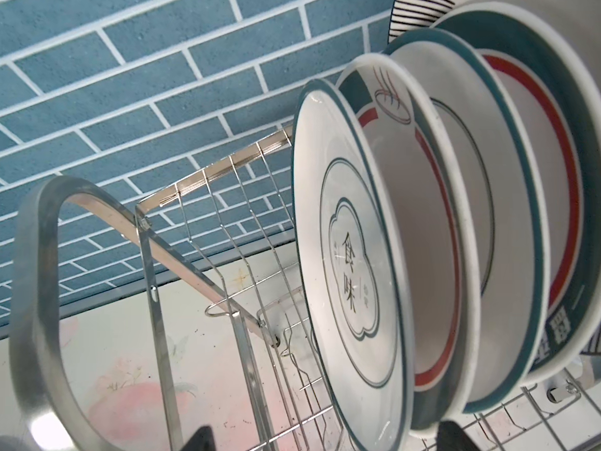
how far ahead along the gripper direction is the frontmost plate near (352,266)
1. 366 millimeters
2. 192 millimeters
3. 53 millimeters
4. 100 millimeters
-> 4. 100 millimeters
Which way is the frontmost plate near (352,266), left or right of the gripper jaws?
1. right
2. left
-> 1. right
